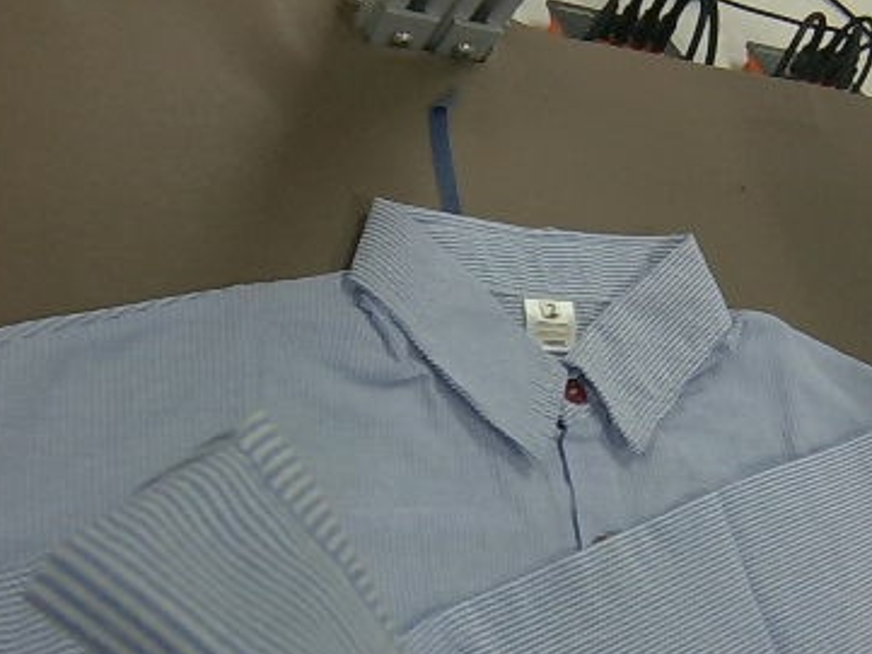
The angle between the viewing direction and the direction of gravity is 39°.
